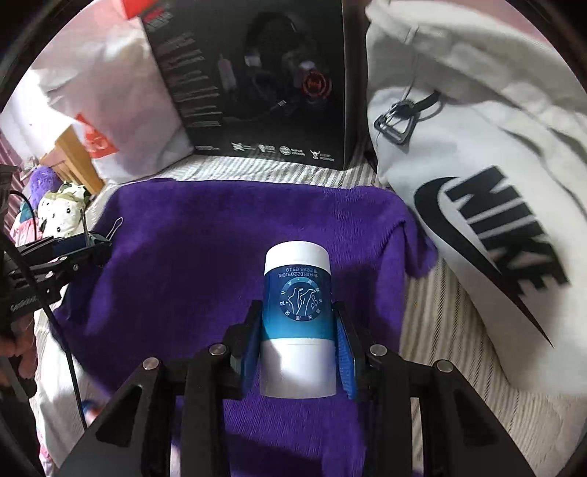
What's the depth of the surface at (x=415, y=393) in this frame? 6.0 cm
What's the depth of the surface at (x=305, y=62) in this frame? 13.7 cm
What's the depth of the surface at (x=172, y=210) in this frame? 21.5 cm
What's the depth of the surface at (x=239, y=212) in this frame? 19.7 cm
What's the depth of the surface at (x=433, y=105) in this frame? 11.8 cm
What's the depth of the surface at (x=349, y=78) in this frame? 14.3 cm
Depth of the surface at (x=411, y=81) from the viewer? 11.9 cm
